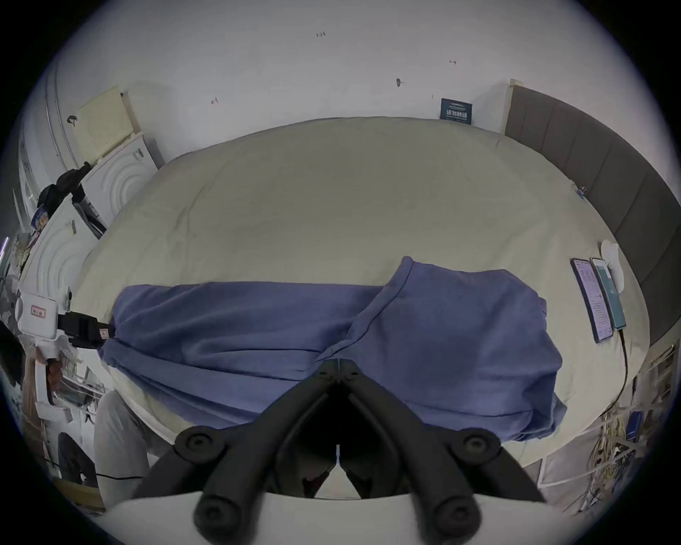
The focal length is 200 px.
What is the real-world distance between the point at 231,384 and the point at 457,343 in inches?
8.68

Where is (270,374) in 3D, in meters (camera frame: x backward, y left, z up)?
(-0.170, 0.067, -0.097)

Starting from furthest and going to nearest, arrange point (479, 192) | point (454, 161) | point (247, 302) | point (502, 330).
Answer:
point (454, 161)
point (479, 192)
point (247, 302)
point (502, 330)

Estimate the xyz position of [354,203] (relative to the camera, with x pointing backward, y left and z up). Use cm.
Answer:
(-31.2, -2.2, 11.1)

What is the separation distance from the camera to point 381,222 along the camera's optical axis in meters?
0.280

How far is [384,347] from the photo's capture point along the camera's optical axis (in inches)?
6.72

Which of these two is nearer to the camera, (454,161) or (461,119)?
(454,161)

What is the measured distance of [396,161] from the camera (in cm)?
39.6

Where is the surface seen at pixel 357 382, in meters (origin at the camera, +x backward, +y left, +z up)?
(-0.079, -0.007, -0.047)

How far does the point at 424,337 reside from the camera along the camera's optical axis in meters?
0.171

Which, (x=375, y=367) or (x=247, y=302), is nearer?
(x=375, y=367)

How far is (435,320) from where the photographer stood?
0.178m

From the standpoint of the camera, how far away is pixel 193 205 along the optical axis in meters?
0.393

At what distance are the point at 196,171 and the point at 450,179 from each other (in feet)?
2.738

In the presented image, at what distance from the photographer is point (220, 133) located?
867mm

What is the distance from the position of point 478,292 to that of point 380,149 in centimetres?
43.0

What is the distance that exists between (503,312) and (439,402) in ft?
0.386

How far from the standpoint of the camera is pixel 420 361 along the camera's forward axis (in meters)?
0.159

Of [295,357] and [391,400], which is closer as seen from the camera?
[391,400]

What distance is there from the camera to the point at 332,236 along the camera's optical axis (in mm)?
272

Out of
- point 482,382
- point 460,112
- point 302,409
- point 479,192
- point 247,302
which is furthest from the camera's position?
point 460,112

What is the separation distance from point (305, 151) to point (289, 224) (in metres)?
0.320

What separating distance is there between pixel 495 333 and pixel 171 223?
2.064 ft
